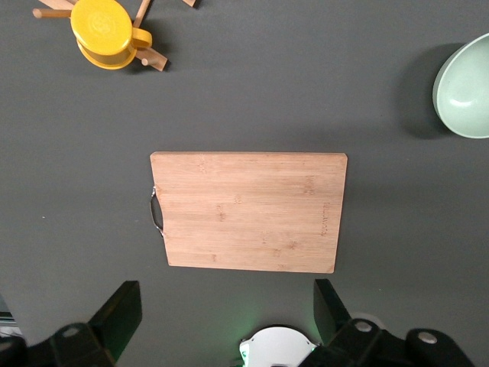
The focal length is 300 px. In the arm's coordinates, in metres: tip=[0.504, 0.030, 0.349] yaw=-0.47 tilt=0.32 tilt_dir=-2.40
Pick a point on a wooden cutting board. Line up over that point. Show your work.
Wooden cutting board: at (240, 210)
Spot straight below the gripper: (264, 142)
Offset right in the picture ≈ -0.043 m
Offset up in the picture ≈ -0.123 m
Picture right, in the arm's axes = (cos(yaw), sin(yaw)) = (cos(-0.47), sin(-0.47)) = (0.892, -0.453)
Picture up, in the arm's axes = (-sin(yaw), cos(yaw)) = (0.453, 0.892)
Move = offset right × picture right + offset up × picture up = -0.043 × (0.892, -0.453) + (-0.123) × (0.453, 0.892) = (-0.094, -0.090) m
New position = tip + move = (0.504, 0.030) + (-0.094, -0.090) = (0.410, -0.060) m
Length of the move = √((-0.094)² + (-0.090)²) = 0.130 m
Lined up before moving (within 0.02 m)? 0.130 ≥ 0.02, so no
